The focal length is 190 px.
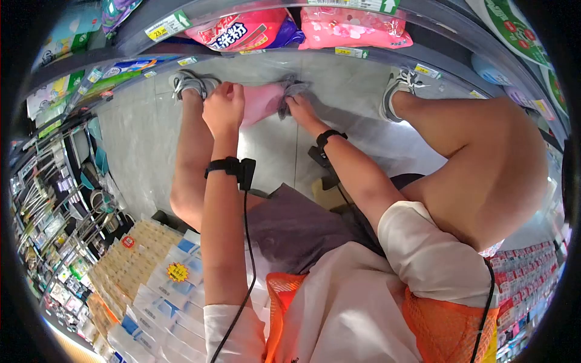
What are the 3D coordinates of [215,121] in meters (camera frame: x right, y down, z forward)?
(-0.159, -0.122, 0.347)

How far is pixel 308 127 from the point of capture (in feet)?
1.581

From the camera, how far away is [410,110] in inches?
13.98

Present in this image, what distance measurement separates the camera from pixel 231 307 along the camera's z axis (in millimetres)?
221

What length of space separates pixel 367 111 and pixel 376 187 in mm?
364

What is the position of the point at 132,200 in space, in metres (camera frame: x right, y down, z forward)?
(-1.512, 0.181, 1.255)

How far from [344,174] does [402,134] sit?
37.0 cm

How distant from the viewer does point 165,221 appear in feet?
3.263

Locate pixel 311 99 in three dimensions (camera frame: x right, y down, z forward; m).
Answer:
(0.065, -0.280, 0.599)

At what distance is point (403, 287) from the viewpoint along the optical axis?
204 millimetres

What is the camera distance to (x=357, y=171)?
376 millimetres

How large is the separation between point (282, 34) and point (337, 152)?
33.6 cm

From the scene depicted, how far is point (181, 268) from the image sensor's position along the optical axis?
0.713m

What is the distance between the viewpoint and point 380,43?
325 millimetres

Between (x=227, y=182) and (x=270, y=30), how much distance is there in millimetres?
359

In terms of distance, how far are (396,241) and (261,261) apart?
1.044 feet

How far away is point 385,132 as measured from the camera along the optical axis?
1.942 feet

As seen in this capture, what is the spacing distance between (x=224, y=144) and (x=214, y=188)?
9.9 cm
